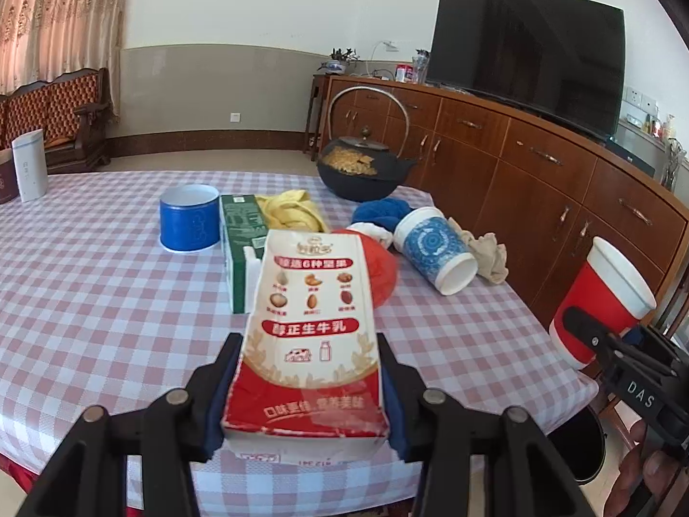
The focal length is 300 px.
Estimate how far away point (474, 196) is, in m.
1.031
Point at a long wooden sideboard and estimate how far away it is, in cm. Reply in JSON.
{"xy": [501, 170], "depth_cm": 88.6}
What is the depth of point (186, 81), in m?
1.993
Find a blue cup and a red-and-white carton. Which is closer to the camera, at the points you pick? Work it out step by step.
Blue cup: at (187, 207), depth ~ 28.6 cm
Red-and-white carton: at (305, 392), depth ~ 8.7 cm
Compare the depths: 8.7 < 28.6
Closer: red-and-white carton
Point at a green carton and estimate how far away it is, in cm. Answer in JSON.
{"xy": [244, 231], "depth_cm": 24.8}
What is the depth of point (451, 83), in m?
1.258
